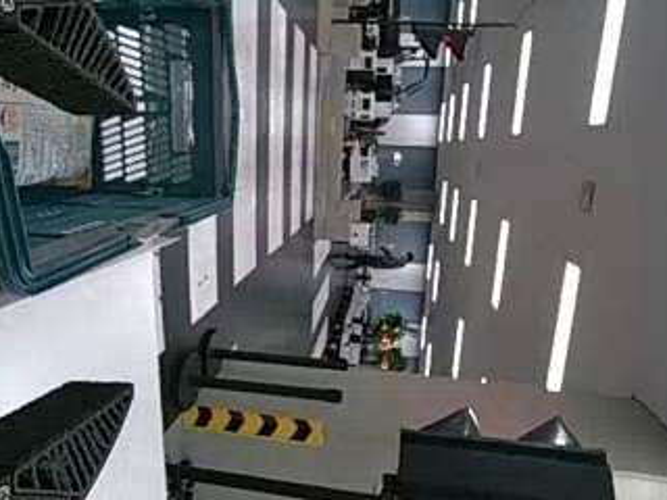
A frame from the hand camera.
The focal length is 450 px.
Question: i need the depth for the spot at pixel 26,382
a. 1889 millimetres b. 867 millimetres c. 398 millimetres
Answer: c

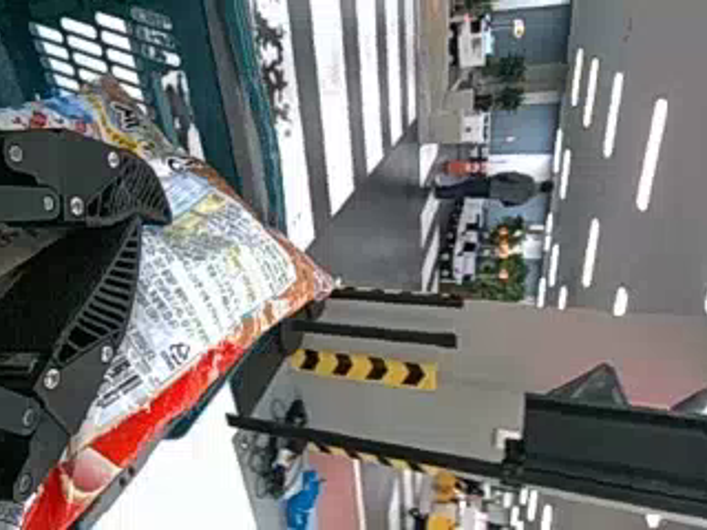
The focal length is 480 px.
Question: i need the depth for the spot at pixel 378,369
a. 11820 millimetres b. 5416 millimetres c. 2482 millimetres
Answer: c

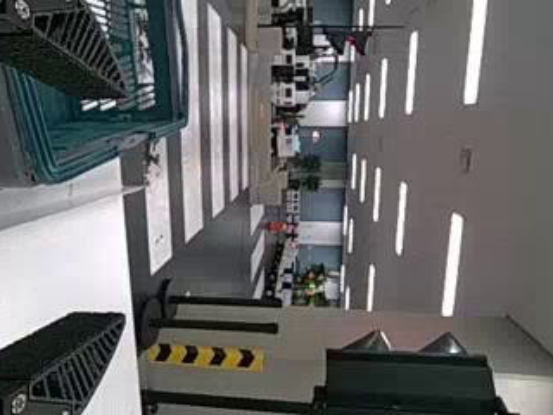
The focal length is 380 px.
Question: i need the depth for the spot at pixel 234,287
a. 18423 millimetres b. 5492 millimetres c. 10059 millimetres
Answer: b

